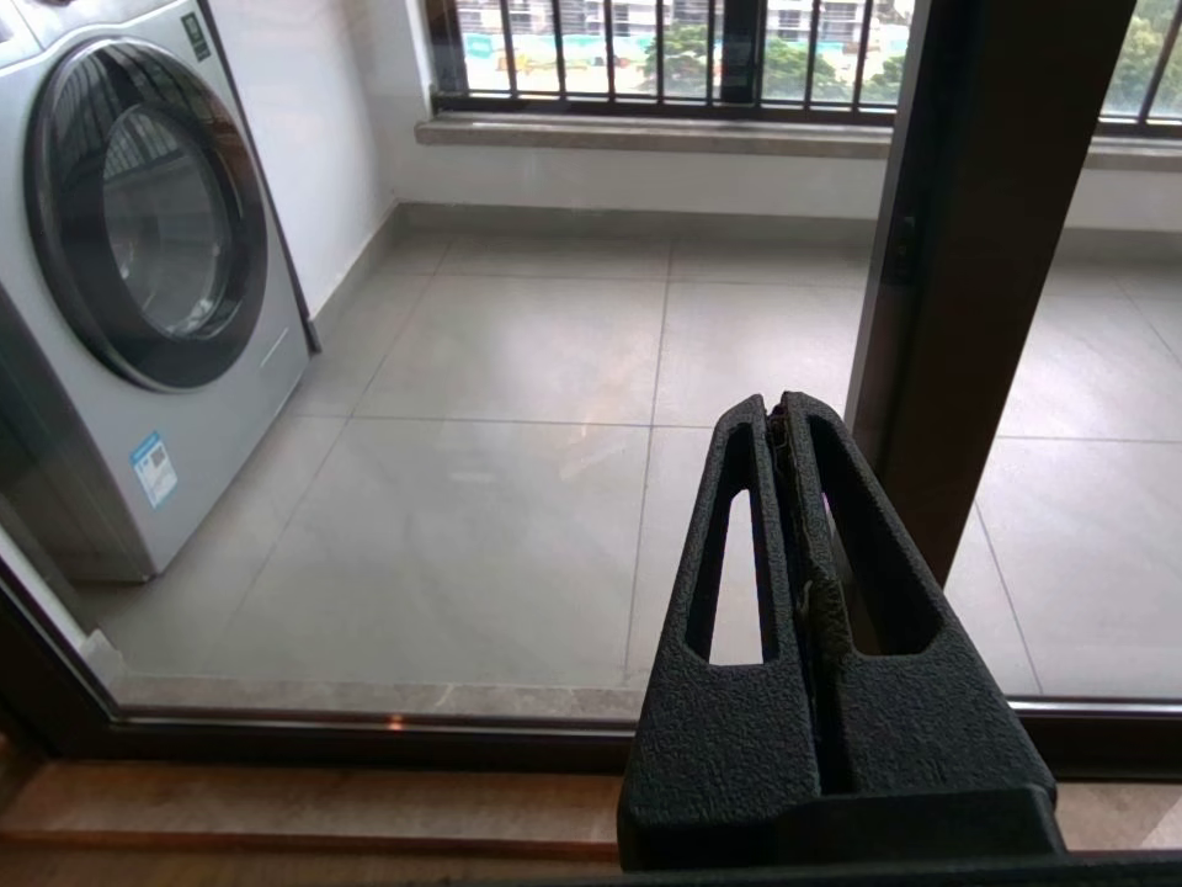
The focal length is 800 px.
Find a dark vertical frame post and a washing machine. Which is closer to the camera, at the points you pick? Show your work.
Dark vertical frame post: pixel (980, 186), depth ≈ 51.9 cm
Washing machine: pixel (115, 322), depth ≈ 106.3 cm
Compare the depths: 51.9 < 106.3
Closer to the camera: dark vertical frame post
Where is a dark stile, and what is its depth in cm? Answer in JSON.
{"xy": [1171, 38], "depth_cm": 198.0}
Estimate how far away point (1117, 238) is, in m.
2.177
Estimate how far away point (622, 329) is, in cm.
184.6
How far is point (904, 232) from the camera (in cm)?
56.5
